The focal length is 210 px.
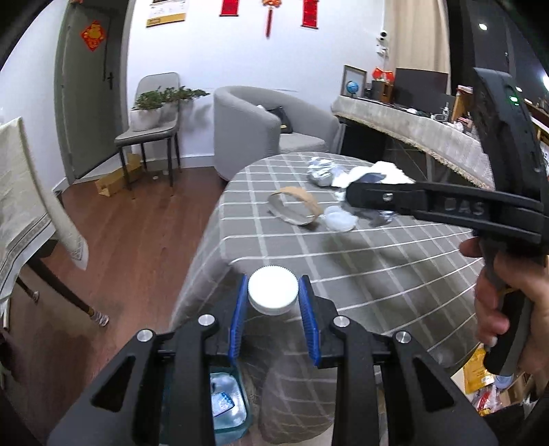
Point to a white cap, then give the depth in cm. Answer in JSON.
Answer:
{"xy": [273, 290], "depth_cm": 11.4}

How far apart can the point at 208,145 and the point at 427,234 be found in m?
1.661

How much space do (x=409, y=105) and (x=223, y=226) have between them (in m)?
1.800

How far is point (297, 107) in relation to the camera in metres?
1.323

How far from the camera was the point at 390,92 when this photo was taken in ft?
4.416

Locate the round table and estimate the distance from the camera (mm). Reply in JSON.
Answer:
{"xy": [395, 274], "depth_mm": 187}

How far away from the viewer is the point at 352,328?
71 mm

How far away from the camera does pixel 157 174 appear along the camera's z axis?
4.876 ft

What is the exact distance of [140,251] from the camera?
2.790 feet

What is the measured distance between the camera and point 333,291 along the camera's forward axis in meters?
0.167

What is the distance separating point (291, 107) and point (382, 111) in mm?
642

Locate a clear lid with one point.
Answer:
[340,220]

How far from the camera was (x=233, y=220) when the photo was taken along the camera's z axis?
0.235 metres

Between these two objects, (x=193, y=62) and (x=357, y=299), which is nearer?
(x=357, y=299)

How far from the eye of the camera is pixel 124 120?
1.236 metres

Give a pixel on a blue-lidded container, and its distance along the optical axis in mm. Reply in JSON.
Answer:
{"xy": [226, 401], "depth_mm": 418}

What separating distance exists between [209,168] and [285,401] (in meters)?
1.683

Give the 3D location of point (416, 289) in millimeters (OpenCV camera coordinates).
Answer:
(145, 63, 171)

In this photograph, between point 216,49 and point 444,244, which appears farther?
point 216,49

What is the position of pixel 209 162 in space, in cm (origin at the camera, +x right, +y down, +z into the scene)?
(-52.1, -53.9, 163.5)
